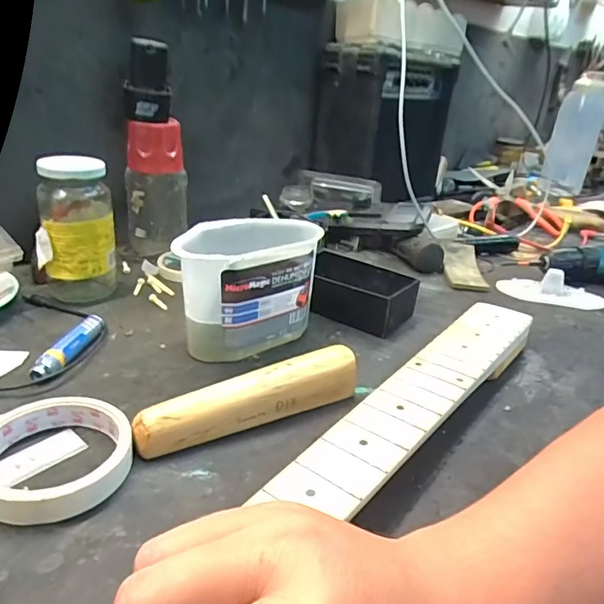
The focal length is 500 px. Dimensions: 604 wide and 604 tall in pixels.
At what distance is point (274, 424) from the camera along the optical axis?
36.4 cm

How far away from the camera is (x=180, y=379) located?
407 millimetres

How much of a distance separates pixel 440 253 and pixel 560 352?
0.21 meters

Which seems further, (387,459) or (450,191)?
(450,191)

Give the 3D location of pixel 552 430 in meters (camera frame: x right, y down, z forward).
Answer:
(0.189, 0.097, 0.379)

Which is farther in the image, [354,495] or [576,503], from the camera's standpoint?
[354,495]

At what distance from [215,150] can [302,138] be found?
164 millimetres

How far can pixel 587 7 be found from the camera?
63.91 inches

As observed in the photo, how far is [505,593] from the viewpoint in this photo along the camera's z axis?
0.20 m

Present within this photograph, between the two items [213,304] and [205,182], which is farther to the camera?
[205,182]

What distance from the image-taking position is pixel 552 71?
5.296 feet

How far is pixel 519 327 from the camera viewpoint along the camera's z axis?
0.47 m

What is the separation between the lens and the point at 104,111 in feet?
1.92

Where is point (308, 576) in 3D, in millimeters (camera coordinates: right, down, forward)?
(2, 83, 152)

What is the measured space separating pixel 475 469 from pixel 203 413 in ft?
0.62

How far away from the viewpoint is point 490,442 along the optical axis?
368 mm

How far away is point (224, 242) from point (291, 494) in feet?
0.83

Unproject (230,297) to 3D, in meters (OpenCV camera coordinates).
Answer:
(-0.058, -0.004, 0.408)

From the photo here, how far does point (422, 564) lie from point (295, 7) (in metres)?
0.73

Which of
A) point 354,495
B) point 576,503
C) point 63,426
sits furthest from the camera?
point 63,426

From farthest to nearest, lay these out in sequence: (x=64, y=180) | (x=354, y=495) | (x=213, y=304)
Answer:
(x=64, y=180) > (x=213, y=304) > (x=354, y=495)

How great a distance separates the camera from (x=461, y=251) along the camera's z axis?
0.69 m

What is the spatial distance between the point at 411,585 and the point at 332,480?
0.350 feet
